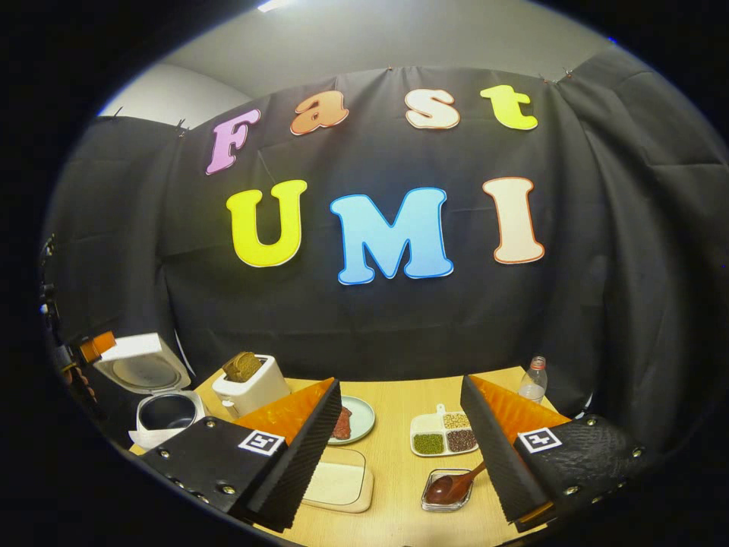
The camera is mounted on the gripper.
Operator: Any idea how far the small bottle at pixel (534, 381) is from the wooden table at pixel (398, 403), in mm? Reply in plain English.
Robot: The wooden table at pixel (398, 403) lies at a distance from the small bottle at pixel (534, 381) of about 385 millimeters.
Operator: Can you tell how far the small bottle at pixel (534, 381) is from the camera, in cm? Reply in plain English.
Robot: Seen from the camera, the small bottle at pixel (534, 381) lies at a depth of 35.8 centimeters.
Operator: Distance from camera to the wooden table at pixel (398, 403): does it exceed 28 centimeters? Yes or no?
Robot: Yes
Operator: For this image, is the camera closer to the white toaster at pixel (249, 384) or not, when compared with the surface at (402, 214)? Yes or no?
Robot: Yes
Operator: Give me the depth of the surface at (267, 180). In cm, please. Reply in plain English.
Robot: The surface at (267, 180) sits 76.1 centimeters from the camera.
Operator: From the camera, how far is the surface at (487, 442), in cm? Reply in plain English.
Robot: In camera coordinates, the surface at (487, 442) has a depth of 7.3 centimeters.
